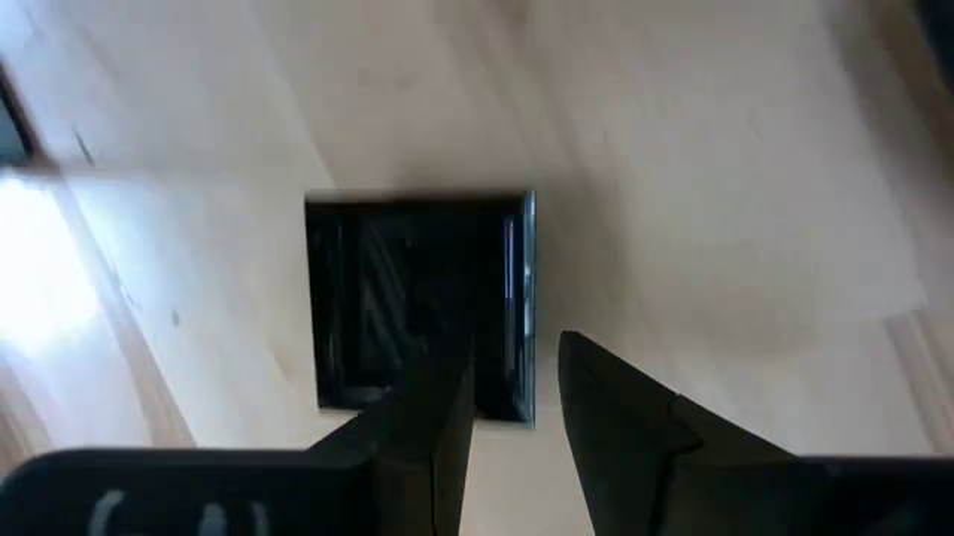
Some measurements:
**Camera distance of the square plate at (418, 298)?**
About 14 centimetres.

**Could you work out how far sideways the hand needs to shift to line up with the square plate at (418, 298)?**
Left by 3 centimetres.

